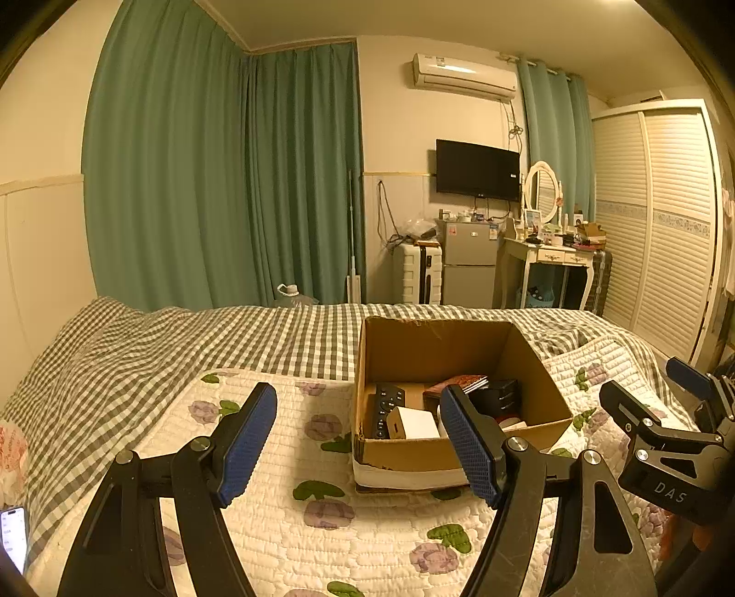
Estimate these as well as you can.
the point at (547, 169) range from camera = 173.3 centimeters
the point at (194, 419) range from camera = 30.7 centimeters
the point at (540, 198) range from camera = 185.9 centimeters
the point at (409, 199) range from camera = 204.1 centimeters
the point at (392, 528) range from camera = 22.2 centimeters
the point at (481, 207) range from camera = 200.4 centimeters
